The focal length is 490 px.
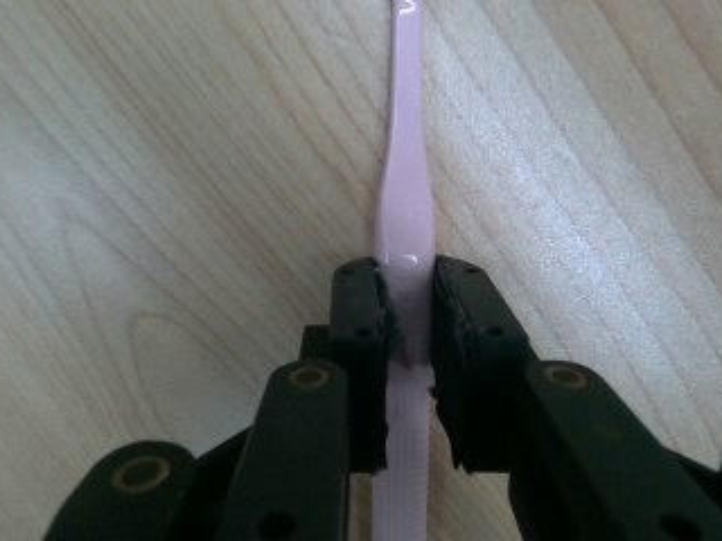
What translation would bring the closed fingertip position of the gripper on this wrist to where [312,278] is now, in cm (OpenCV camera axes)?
(-2.0, -0.5, 0.0)

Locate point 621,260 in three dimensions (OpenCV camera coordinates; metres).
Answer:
(0.058, -0.002, 0.109)

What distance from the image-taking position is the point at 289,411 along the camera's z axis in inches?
2.44

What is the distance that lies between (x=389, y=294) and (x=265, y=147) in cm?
4.5

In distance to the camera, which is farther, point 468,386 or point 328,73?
point 328,73

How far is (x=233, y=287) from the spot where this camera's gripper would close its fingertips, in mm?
39

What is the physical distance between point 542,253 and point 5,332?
128 millimetres

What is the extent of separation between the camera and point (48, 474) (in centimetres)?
12.3

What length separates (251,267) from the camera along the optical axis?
0.11 metres

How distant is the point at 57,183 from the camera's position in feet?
0.37

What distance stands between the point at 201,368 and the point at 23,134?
2.65 inches

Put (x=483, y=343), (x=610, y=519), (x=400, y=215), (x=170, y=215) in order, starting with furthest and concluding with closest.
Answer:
(x=170, y=215) > (x=400, y=215) > (x=483, y=343) > (x=610, y=519)

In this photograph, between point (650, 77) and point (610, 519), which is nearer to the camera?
point (610, 519)

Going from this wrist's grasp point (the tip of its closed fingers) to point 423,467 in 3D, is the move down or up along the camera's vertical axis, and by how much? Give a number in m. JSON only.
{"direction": "down", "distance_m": 0.033}

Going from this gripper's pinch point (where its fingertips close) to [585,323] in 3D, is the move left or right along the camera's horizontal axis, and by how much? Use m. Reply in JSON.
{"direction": "right", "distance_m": 0.042}

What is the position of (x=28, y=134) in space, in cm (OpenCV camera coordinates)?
(-7.6, -3.1, 11.1)

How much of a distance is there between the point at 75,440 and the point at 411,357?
0.294 feet

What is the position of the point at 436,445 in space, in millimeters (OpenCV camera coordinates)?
(15, 35, 99)

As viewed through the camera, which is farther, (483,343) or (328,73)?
(328,73)

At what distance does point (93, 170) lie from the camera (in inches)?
4.39

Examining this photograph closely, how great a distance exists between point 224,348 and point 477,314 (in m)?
0.07

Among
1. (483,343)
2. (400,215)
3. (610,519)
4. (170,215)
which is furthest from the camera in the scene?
(170,215)

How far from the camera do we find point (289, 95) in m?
0.11

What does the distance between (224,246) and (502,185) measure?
0.06 meters

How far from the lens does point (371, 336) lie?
0.07 meters

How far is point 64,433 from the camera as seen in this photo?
4.78 inches

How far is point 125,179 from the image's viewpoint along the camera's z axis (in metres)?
0.11
